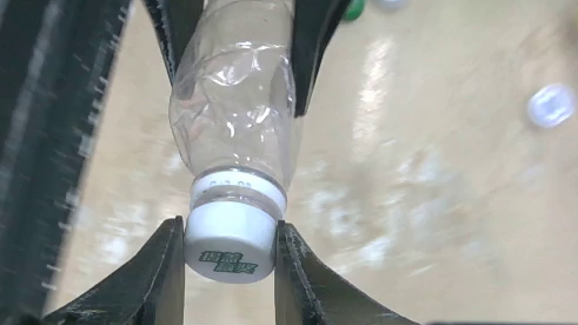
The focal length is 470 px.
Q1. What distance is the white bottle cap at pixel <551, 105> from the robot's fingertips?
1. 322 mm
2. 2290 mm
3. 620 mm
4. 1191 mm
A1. 1

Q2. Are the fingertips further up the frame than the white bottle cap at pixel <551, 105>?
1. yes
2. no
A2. 2

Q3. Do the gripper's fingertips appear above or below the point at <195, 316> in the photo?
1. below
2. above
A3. 2

